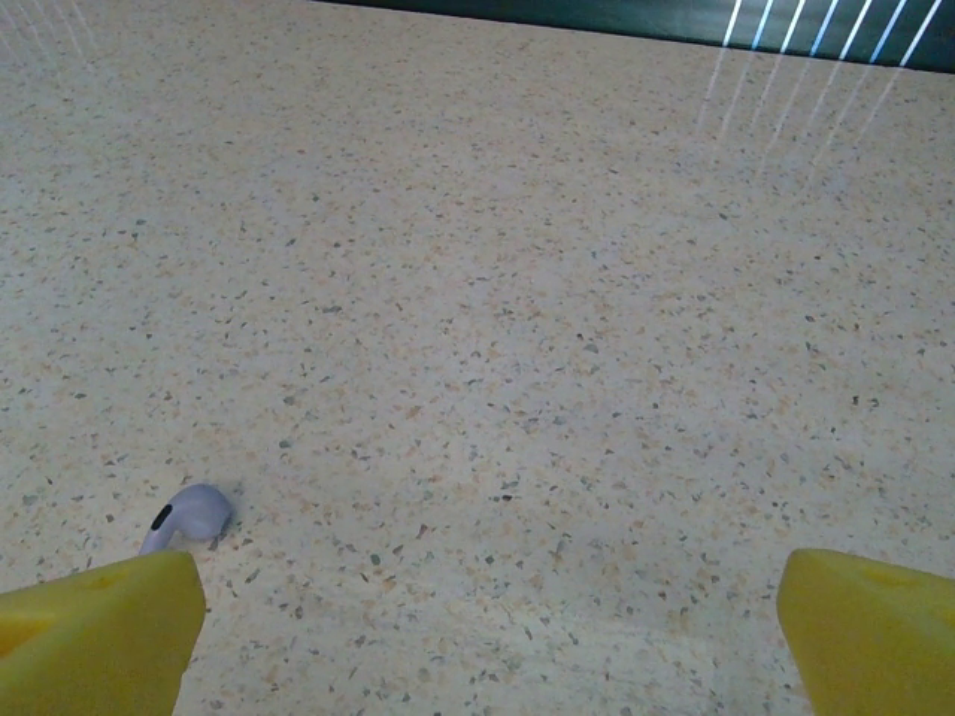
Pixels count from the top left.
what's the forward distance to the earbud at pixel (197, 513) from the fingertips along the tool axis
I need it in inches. About 2.5 in
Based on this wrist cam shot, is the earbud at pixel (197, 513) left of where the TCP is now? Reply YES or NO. YES
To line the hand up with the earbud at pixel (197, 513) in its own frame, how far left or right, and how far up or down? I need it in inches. Left 3.3 in, then down 1.6 in
